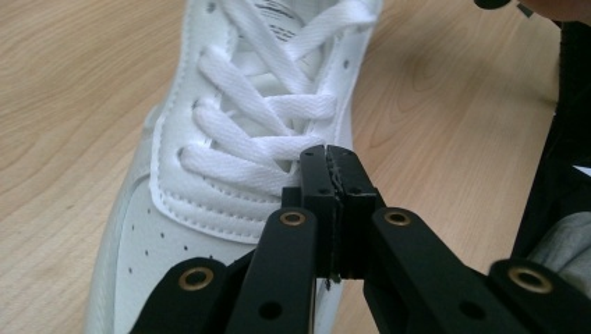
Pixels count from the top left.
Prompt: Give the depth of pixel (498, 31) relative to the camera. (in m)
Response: 0.322

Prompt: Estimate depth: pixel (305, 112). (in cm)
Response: 10.5

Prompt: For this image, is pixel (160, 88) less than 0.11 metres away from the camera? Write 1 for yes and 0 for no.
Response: 0

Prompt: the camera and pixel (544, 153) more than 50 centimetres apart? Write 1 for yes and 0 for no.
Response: 0

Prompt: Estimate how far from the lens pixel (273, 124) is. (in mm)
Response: 103

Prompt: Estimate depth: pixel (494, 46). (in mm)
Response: 307

